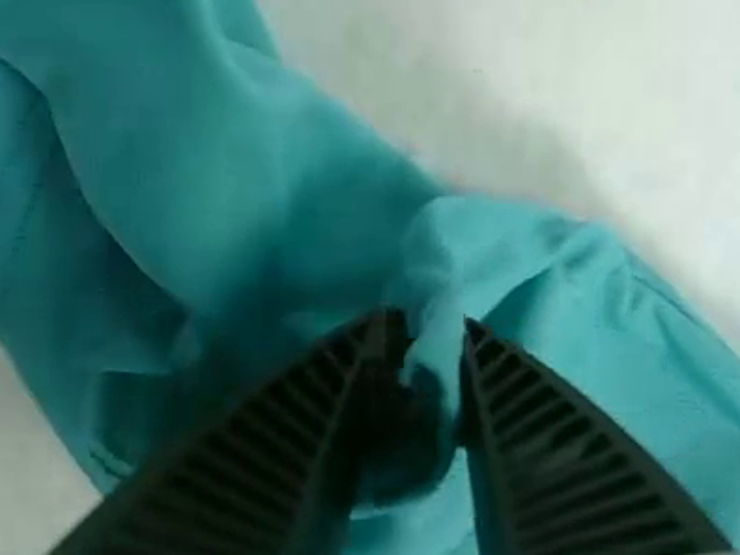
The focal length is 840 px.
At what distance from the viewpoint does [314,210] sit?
170 millimetres

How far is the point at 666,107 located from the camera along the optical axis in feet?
0.577

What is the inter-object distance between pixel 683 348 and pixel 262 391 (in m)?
0.104

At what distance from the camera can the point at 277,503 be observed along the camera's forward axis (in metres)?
0.095

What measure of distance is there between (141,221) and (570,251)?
84mm

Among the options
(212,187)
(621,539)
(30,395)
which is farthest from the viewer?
(30,395)

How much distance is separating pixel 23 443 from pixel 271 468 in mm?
129

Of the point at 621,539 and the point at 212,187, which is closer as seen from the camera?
the point at 621,539

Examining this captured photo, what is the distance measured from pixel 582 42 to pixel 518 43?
0.54 inches

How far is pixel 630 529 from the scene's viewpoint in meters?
0.087

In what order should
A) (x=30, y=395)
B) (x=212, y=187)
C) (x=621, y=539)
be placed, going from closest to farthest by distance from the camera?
(x=621, y=539) < (x=212, y=187) < (x=30, y=395)

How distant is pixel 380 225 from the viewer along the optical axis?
6.65 inches

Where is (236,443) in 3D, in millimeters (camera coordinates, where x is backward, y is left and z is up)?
(-104, 16, -20)

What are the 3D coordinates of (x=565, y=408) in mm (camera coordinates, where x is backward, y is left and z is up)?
(-107, -25, -17)

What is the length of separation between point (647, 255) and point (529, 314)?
37 mm

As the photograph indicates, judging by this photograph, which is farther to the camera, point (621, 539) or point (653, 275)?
point (653, 275)

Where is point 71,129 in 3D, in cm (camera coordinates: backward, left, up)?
(-17.1, 5.8, 2.9)

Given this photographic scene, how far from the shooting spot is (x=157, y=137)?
164mm

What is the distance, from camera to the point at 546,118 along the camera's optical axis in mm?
179

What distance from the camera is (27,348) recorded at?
186 millimetres

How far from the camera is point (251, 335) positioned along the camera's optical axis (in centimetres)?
17.2

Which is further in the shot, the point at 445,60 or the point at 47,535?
the point at 47,535

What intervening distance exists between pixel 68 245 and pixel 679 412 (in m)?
0.135
